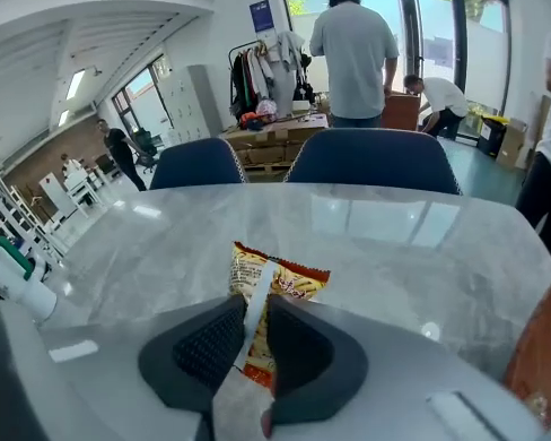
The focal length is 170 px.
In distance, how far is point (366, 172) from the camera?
1.024 ft

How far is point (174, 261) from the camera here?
0.815 ft

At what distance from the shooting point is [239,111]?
88.67 inches

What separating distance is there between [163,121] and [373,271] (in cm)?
440.6

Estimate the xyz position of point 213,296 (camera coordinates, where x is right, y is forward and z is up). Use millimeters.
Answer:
(-77, 201, -98)

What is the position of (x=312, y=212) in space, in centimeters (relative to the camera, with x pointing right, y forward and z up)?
(6.1, 28.3, 1.4)

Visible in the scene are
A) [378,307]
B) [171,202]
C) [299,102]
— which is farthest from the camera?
[299,102]

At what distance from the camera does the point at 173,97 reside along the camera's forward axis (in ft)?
7.64

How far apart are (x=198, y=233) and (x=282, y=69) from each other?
258.8 centimetres

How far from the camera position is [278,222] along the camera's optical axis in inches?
10.98

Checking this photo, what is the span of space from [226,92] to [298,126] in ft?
6.32

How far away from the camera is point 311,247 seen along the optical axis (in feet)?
0.77

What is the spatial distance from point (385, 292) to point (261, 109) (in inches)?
82.24

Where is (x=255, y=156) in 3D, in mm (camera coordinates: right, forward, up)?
(-208, 1762, 691)

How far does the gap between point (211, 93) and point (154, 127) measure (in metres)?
2.51

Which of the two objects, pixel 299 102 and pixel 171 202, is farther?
pixel 299 102

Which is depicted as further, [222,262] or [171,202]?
[171,202]

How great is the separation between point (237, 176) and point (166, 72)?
432.4 centimetres

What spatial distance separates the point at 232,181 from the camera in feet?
1.34

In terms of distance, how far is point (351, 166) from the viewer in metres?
0.32

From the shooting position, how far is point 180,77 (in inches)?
79.83

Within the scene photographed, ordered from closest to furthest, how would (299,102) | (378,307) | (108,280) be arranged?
(378,307), (108,280), (299,102)

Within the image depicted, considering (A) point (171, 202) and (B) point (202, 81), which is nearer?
(A) point (171, 202)
